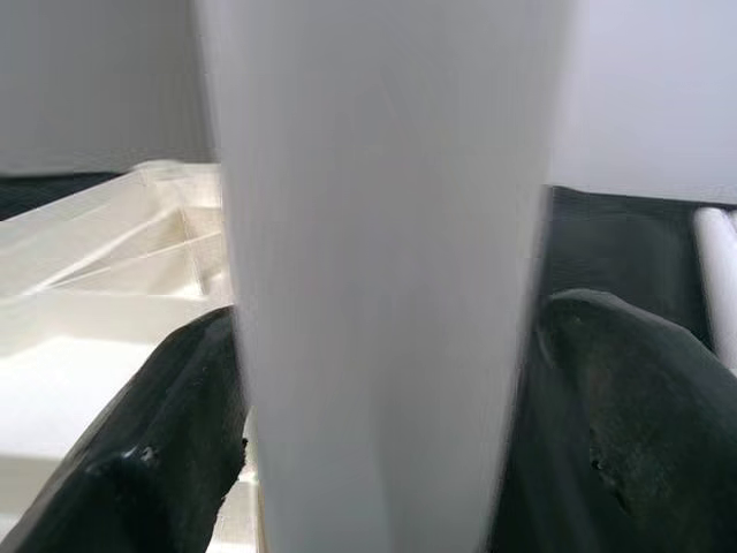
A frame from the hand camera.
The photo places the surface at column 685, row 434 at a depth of 58 mm.
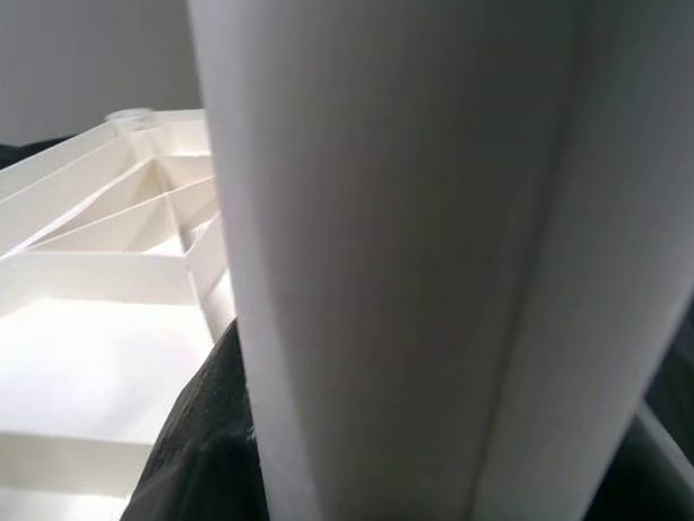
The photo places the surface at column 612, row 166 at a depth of 45 mm.
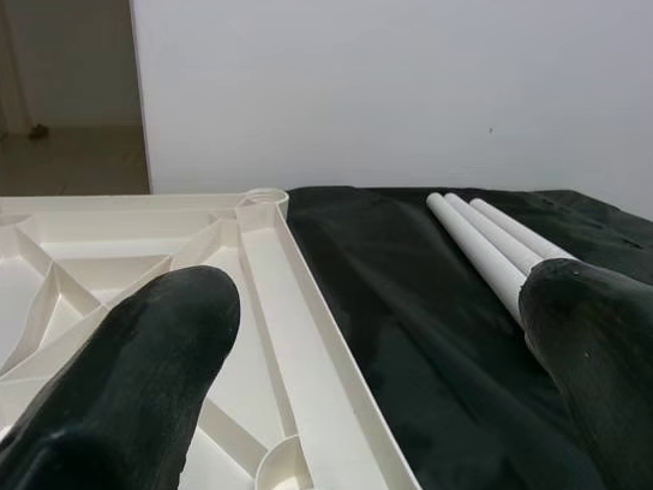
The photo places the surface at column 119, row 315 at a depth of 73 mm.
